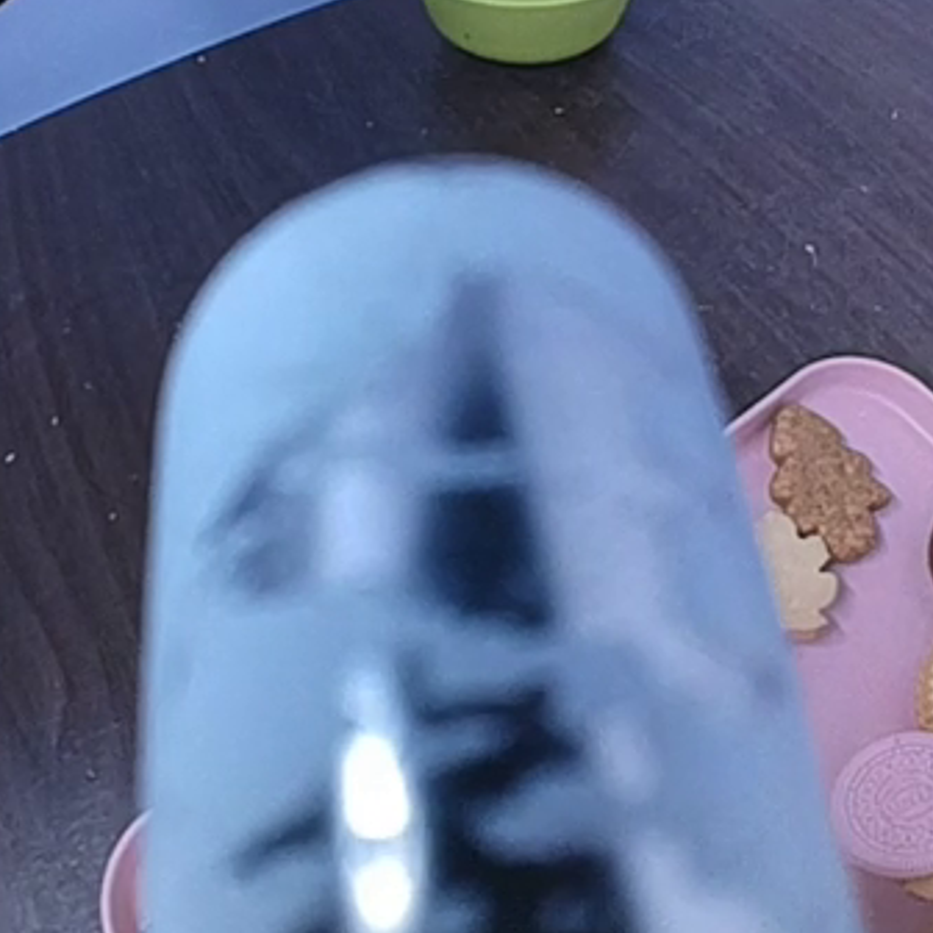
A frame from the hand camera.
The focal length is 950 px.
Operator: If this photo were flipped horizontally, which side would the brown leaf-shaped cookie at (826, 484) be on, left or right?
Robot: Left
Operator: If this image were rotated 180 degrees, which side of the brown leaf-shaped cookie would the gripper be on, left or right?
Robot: Right
